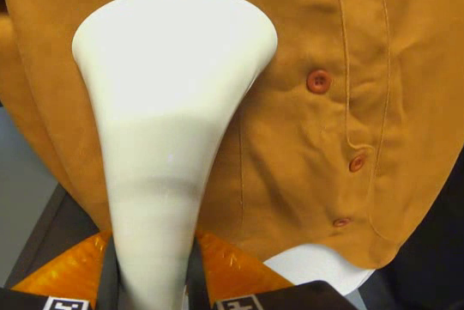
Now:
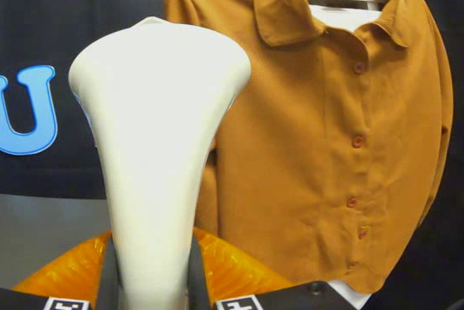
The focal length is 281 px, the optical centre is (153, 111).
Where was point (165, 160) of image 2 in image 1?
moved
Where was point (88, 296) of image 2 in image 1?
on the gripper
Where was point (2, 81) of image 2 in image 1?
out of view
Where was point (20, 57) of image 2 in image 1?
out of view
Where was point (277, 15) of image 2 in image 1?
out of view
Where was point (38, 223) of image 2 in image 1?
out of view
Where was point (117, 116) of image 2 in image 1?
moved
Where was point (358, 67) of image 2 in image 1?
out of view
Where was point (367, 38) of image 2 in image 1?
out of view
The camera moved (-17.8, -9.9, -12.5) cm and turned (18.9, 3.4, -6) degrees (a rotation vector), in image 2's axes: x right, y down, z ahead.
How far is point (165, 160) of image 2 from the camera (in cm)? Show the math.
Same point in image 1: it moved, so can't triangulate
Depth ≈ 11.7 cm
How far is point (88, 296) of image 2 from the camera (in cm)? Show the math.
Same point in image 1: it moves with the camera, so can't triangulate
Depth ≈ 7.6 cm
